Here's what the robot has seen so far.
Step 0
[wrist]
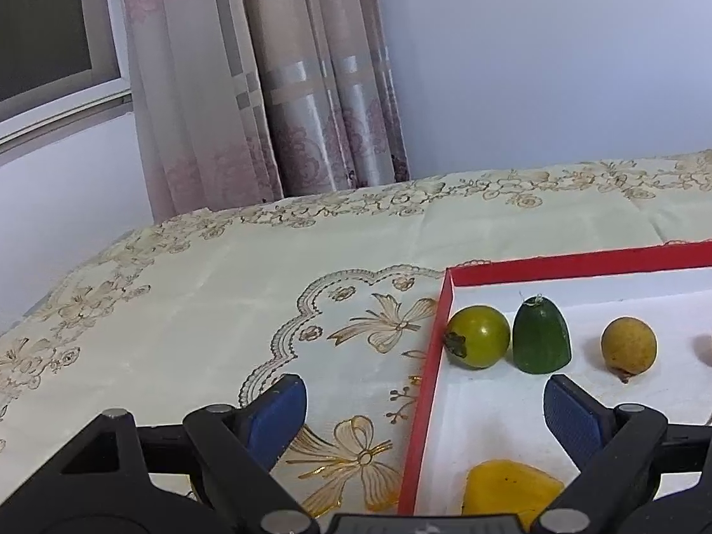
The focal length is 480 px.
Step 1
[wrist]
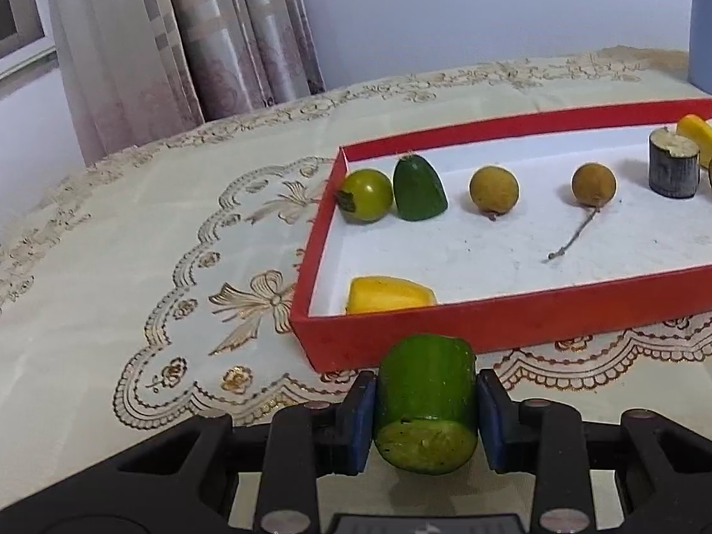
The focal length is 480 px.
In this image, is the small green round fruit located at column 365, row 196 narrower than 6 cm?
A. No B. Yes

B

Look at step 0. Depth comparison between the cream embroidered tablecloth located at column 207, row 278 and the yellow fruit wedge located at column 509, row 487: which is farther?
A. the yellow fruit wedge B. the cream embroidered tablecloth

B

